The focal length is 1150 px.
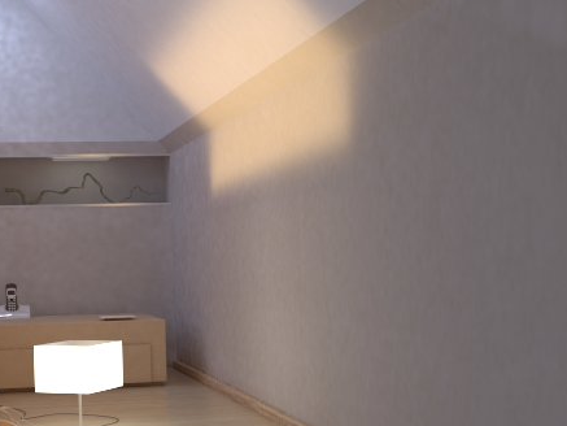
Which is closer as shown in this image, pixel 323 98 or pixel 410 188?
pixel 410 188

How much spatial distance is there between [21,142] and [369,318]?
3610mm

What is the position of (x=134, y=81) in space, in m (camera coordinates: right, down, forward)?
(-0.77, -0.68, 5.92)

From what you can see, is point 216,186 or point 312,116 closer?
point 312,116

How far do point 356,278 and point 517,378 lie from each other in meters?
1.05

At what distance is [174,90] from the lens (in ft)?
17.8

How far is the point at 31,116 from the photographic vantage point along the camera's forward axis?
646cm

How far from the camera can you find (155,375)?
18.5 ft

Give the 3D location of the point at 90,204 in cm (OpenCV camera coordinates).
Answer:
(-110, -5, 652)

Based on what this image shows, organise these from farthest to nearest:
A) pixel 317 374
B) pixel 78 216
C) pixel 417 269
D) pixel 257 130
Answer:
pixel 78 216 > pixel 257 130 > pixel 317 374 > pixel 417 269

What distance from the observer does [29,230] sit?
6.43 meters

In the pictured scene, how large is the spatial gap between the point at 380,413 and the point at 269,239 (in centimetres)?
132

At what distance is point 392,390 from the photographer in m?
3.17

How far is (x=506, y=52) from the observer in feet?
8.17

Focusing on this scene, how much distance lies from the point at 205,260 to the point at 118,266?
40.8 inches

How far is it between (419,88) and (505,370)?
2.64ft

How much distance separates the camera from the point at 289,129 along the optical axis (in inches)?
163

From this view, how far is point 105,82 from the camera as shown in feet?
21.3

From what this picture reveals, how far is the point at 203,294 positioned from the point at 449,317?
309 cm

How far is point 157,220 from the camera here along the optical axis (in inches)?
261

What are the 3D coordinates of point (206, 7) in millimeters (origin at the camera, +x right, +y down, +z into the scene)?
(-276, -736, 4156)

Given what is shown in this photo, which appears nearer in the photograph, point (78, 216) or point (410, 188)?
point (410, 188)

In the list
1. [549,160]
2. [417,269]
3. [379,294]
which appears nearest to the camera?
[549,160]
